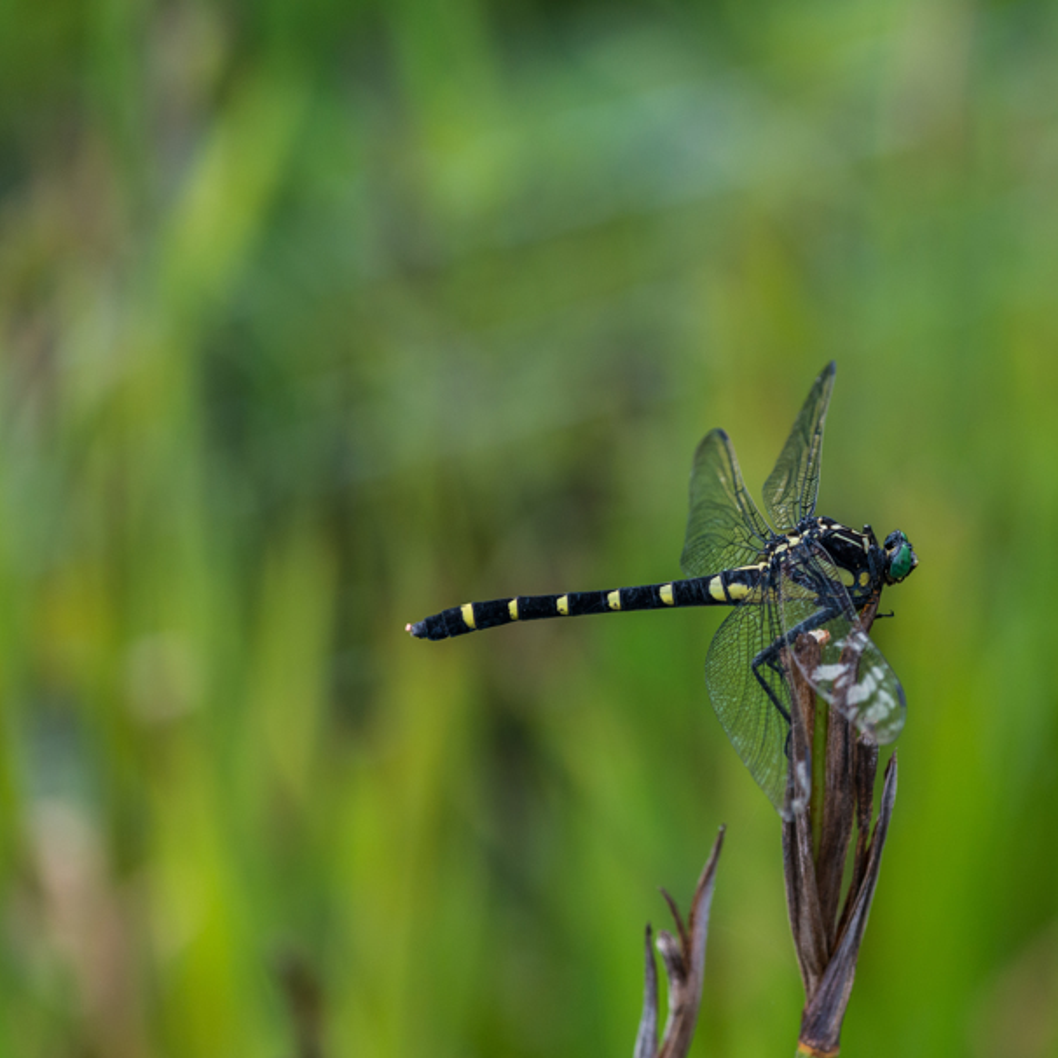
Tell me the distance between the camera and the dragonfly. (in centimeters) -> 27cm
